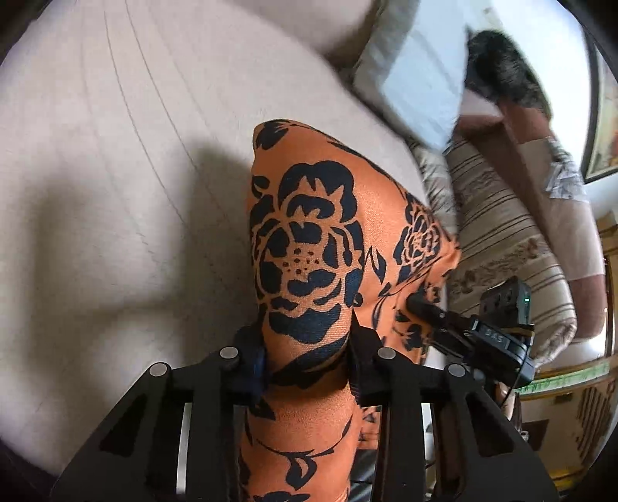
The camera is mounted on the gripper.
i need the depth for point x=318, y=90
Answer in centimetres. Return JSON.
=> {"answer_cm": 32.9}
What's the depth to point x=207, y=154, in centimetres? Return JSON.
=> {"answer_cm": 17.2}
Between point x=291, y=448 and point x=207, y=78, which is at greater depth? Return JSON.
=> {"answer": "point x=207, y=78"}
